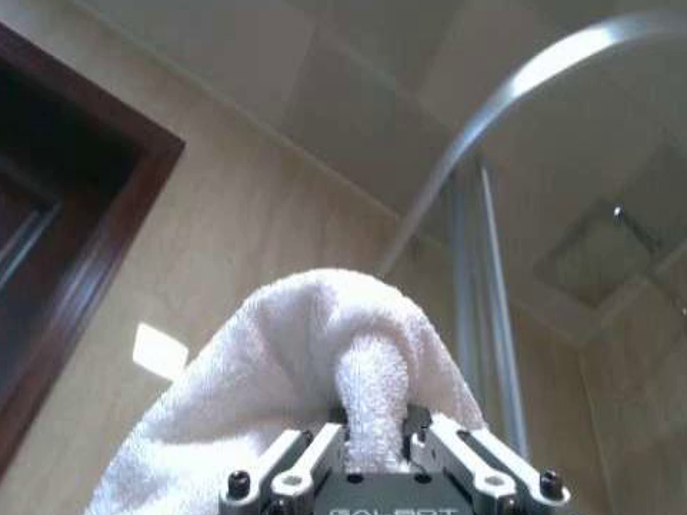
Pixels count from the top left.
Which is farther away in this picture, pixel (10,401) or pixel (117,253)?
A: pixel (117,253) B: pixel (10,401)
A: pixel (117,253)
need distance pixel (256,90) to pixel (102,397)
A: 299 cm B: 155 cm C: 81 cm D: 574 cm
C: 81 cm
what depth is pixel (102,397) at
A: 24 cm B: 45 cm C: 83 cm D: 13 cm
C: 83 cm
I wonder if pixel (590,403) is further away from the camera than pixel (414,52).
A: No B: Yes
B: Yes
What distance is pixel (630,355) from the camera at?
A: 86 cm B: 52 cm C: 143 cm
C: 143 cm
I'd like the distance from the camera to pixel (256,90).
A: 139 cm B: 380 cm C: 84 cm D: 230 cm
A: 139 cm
